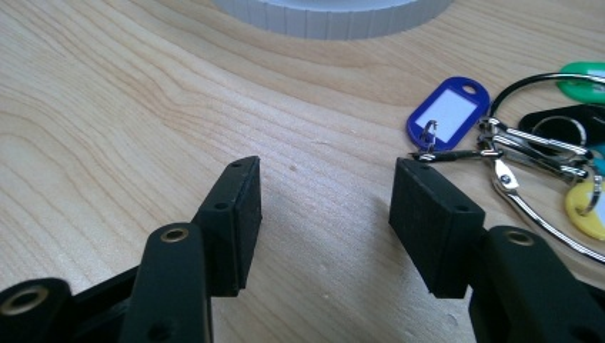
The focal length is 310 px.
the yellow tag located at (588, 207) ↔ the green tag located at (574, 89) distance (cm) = 6
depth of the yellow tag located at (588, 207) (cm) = 11
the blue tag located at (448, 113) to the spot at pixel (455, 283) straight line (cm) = 8
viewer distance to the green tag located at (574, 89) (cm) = 14
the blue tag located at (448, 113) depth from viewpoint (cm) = 13
